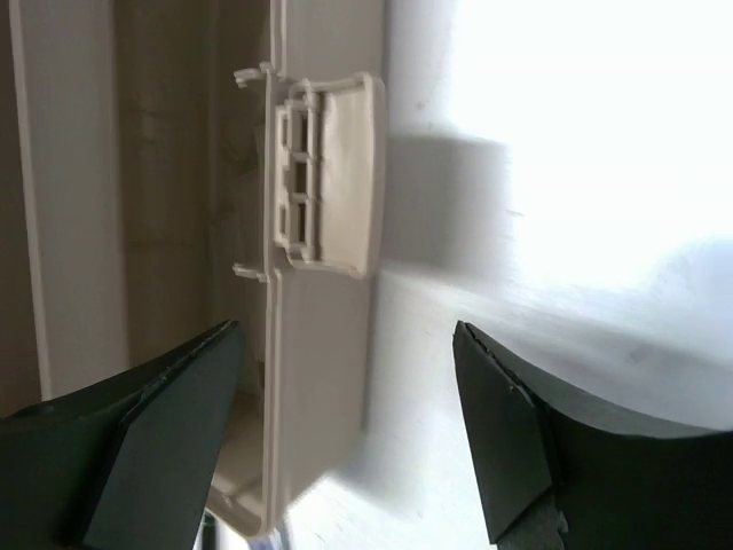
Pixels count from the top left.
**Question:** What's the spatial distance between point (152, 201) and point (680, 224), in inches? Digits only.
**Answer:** 14.0

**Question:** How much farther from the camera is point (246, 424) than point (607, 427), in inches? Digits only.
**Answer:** 12.1

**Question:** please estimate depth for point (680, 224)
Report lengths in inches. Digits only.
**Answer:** 8.5

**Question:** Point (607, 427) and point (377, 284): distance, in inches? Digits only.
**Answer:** 10.3

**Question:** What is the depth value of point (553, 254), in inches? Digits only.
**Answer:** 9.9

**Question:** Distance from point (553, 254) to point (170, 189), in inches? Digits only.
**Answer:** 11.8

